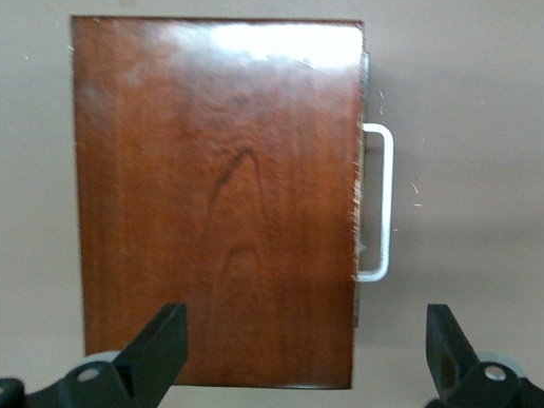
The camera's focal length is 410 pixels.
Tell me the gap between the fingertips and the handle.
278 mm.
